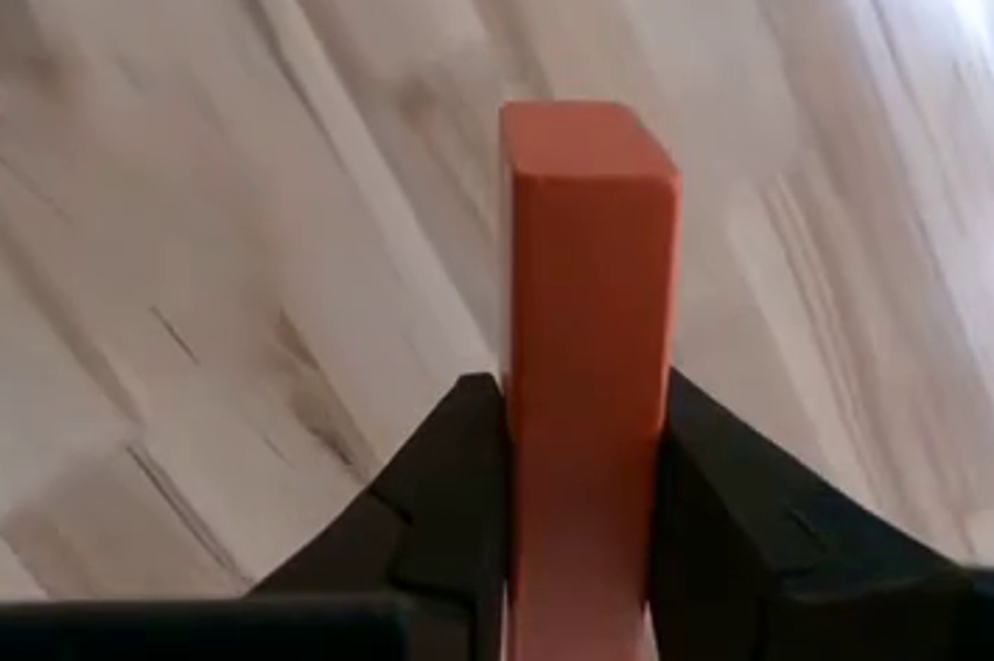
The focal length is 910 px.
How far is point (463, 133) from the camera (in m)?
0.26
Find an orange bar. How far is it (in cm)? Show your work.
Location: (586, 166)
Edge pixels: (508, 402), (664, 400)
Span in the image = √((664 - 508)² + (402 - 400)²) = 156 px
Physical span ≈ 1.5 cm
Depth = focal length · physical span / span in the image = 910 · 1.5 / 156 = 8.8 cm
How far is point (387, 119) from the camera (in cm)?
25.1
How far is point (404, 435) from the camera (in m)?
0.26
